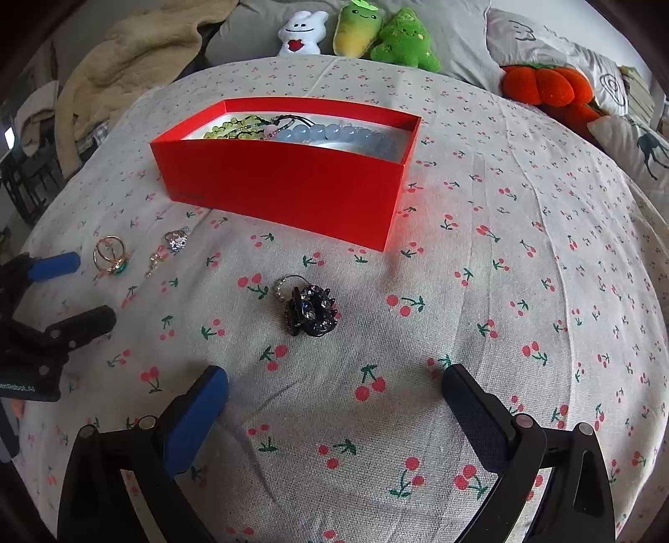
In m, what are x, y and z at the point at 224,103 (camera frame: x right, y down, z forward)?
(-0.102, -0.175, 0.172)

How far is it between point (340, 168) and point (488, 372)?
11.8 cm

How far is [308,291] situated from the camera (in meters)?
0.118

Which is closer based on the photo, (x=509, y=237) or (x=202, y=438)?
(x=202, y=438)

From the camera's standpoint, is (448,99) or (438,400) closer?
(438,400)

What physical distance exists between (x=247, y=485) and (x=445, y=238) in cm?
16.2

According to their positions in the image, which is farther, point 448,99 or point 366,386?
point 448,99

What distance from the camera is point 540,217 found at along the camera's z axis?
0.542ft

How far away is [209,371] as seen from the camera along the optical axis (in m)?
0.093

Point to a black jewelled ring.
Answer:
(309, 311)

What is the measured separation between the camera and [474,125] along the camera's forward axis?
10.21 inches

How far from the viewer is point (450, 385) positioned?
92 millimetres

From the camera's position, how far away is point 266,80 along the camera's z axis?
0.309 metres

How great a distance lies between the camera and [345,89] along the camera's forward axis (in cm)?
28.7

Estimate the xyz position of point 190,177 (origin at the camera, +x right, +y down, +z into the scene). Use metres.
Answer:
(-0.101, -0.080, 0.144)

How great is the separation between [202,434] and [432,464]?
86mm

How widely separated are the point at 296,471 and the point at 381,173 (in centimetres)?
12.5

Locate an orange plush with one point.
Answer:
(539, 84)

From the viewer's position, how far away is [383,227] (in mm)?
130
